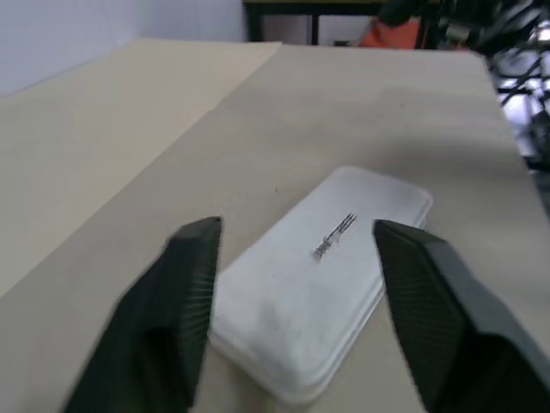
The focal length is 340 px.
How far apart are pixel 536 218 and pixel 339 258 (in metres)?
0.201

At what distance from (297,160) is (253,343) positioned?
0.738 ft

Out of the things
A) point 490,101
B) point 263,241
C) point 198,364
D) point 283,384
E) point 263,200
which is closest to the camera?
point 198,364

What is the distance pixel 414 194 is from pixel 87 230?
28.9cm

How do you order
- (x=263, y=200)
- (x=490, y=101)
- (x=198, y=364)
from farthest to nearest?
(x=490, y=101) > (x=263, y=200) > (x=198, y=364)

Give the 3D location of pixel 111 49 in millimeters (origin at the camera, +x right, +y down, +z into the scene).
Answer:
(-366, -360, 759)

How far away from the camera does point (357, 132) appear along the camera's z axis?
1.355 feet

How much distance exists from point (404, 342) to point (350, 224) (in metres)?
0.167

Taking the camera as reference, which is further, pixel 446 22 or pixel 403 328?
pixel 446 22

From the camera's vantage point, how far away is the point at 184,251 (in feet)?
0.245

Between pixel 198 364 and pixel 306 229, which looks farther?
pixel 306 229

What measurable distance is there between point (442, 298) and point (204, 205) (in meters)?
0.265

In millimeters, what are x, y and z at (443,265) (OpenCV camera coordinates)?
(35, 12, 69)

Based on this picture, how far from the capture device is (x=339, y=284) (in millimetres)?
204

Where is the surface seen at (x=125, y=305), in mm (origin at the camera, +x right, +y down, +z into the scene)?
(-29, 19, 67)

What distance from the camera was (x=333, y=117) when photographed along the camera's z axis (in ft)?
1.468

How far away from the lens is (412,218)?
256 mm

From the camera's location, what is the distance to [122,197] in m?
0.339

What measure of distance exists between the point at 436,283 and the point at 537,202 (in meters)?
0.323

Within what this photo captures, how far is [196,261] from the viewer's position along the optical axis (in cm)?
7.3

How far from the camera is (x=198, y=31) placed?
95.3 cm

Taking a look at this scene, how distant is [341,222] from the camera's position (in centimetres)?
24.7

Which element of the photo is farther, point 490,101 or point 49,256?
point 490,101
